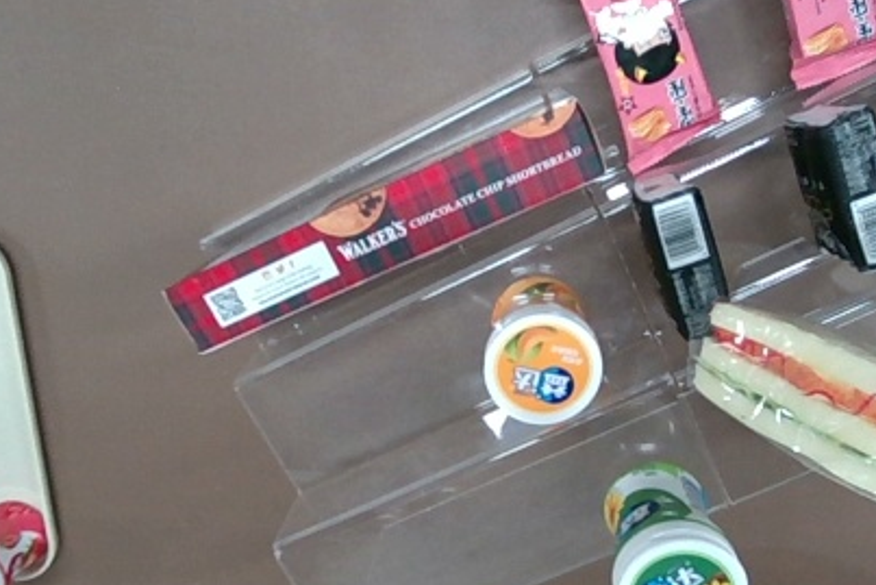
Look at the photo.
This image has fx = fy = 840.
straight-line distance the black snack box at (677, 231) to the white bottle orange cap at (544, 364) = 88 mm
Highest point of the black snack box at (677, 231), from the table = 147 mm
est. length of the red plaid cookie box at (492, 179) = 237 mm
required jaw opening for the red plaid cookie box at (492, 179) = 41 mm
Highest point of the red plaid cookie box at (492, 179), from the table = 113 mm
